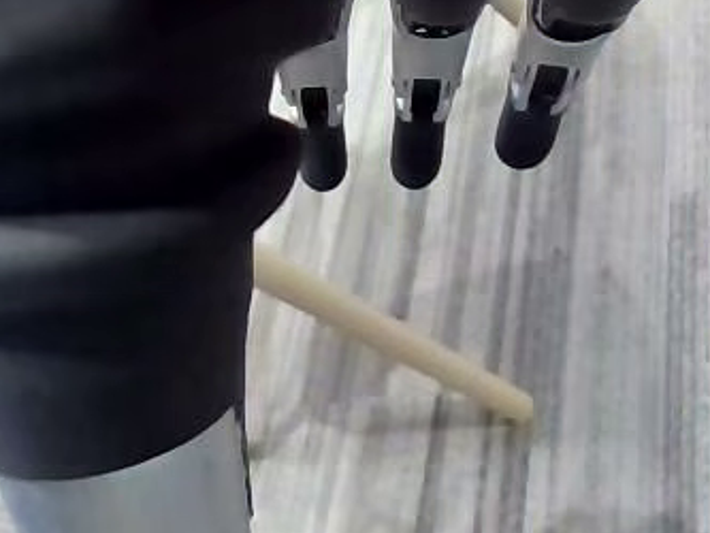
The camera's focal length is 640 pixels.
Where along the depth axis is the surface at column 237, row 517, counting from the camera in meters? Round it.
~0.06 m
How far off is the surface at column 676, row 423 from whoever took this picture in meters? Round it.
~0.39 m
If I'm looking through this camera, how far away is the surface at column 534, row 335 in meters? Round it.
~0.50 m
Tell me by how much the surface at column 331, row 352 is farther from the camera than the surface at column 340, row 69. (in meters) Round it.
~0.57 m
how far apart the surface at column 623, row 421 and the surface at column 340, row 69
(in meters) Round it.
~0.35 m
